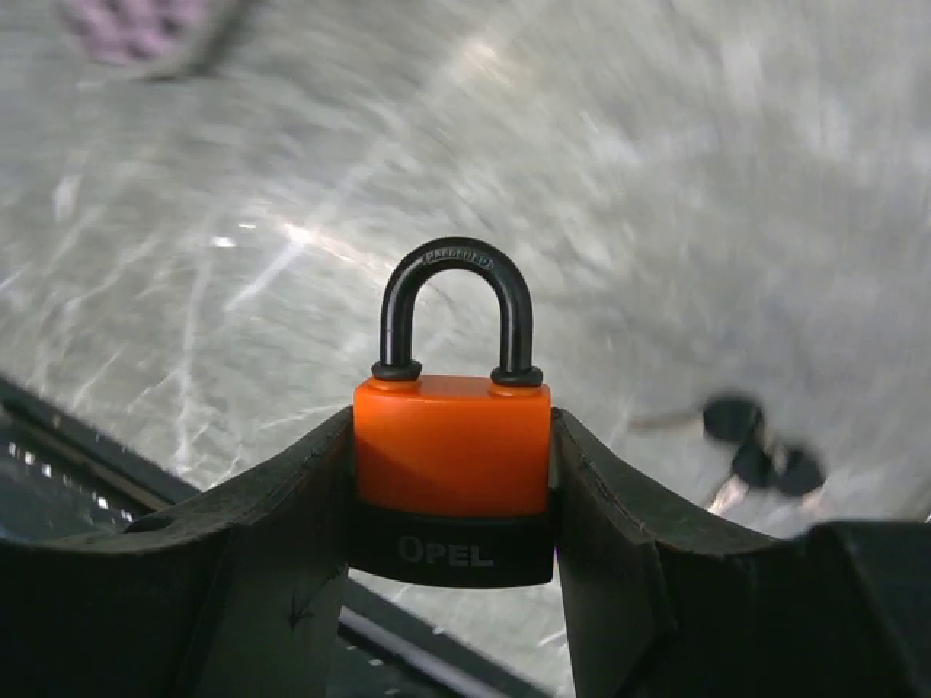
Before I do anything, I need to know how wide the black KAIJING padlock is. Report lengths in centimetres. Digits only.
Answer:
4.1
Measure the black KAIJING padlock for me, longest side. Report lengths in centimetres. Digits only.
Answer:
7.1
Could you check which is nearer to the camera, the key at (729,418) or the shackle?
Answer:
shackle
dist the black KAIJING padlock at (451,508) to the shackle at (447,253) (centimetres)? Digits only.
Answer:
5.2
